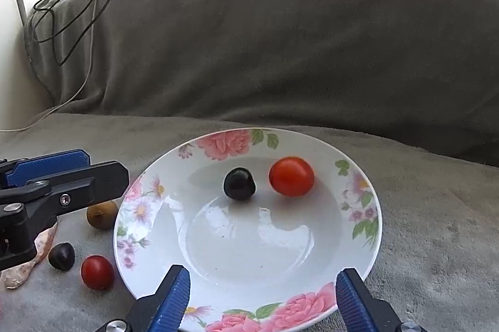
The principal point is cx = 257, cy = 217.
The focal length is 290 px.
Estimate the offset from the camera to the dark plum in centimetres, expressed along x right, y up, z backward. Answer: -1.6, 1.2, -21.7
